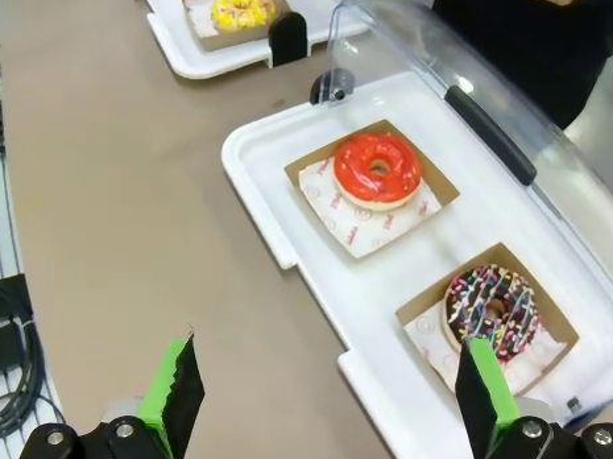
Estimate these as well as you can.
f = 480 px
Would moving the gripper leftward in the image take it from the red donut near column 377, row 168 toward the chocolate donut near column 489, row 300?
1. yes 2. no
Answer: 2
If the chocolate donut near column 489, row 300 were moved slightly rightward in the frame, would it get farther from the red donut near column 377, row 168 in the image?
1. no 2. yes
Answer: 2
